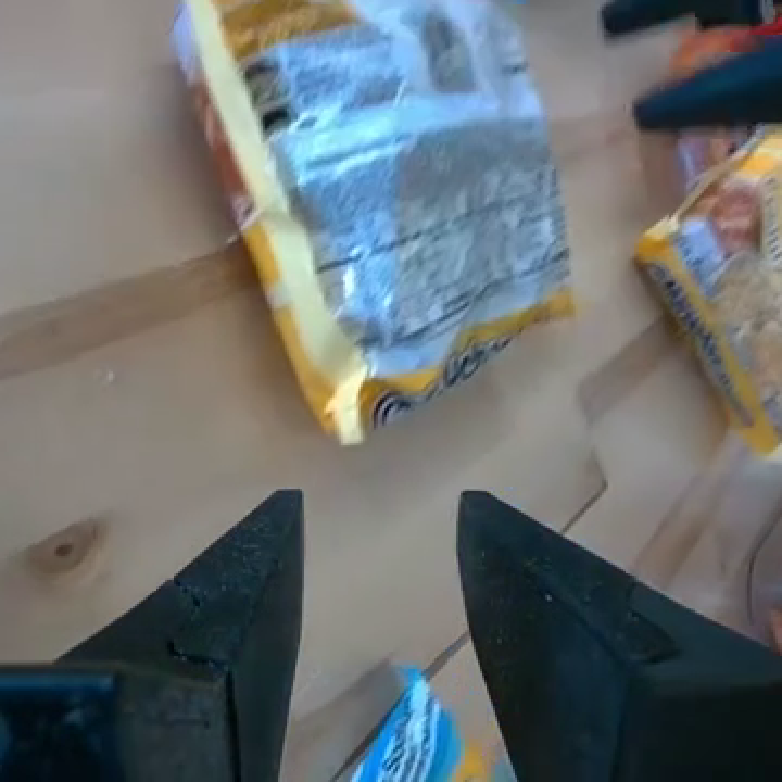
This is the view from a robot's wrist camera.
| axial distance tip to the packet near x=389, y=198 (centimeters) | 7.7 |
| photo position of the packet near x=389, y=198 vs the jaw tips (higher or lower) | higher |
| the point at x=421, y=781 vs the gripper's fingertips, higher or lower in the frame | lower |
